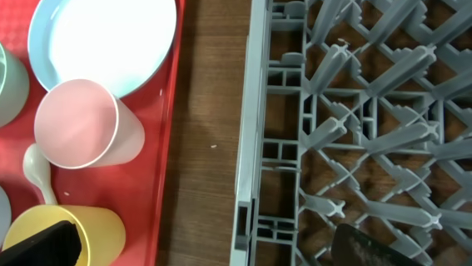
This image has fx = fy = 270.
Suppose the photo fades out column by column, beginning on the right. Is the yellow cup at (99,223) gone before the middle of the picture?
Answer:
no
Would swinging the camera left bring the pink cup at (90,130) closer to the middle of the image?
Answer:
yes
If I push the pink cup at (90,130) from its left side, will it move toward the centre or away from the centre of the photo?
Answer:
toward the centre
